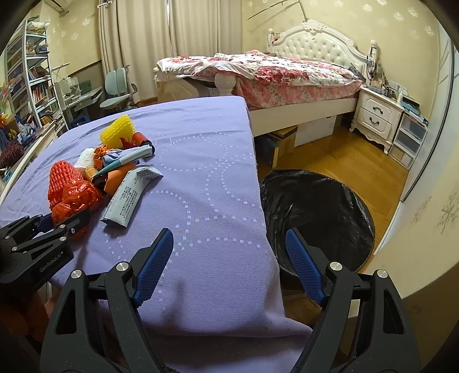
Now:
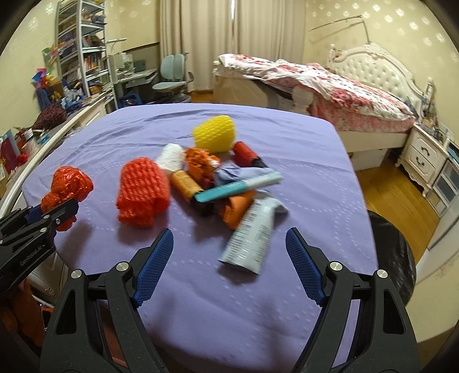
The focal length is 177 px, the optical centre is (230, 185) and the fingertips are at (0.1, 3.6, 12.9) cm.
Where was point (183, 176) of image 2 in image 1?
[90, 169]
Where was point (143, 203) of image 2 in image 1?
[60, 191]
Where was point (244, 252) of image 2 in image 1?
[111, 208]
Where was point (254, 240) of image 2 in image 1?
[118, 199]
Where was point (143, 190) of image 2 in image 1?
[59, 182]
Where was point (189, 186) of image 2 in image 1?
[92, 174]
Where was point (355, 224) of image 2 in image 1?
[232, 173]
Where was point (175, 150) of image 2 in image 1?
[88, 152]
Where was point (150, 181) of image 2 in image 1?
[63, 175]
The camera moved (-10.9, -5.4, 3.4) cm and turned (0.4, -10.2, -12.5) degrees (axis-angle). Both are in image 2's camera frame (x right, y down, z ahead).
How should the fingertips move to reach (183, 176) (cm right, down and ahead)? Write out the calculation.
In image 1: (90, 169)
Lens distortion: too large to triangulate
Depth ≈ 21.0 cm
Right of the camera ≈ -5.7 cm
Down from the camera ≈ -1.2 cm
From the fingertips = (right, down, depth) - fingertips = (-5.7, -1.2, 21.0) - (0.1, 3.6, 12.9) = (-5.8, -4.8, 8.1) cm
Between the fingers? no
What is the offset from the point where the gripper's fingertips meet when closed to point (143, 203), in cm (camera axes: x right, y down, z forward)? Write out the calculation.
In image 1: (60, 191)
Lens distortion: too large to triangulate
Depth ≈ 15.7 cm
Right of the camera ≈ -8.5 cm
Down from the camera ≈ 1.7 cm
From the fingertips = (right, down, depth) - fingertips = (-8.5, 1.7, 15.7) - (0.1, 3.6, 12.9) = (-8.6, -1.9, 2.8) cm
Between the fingers? no
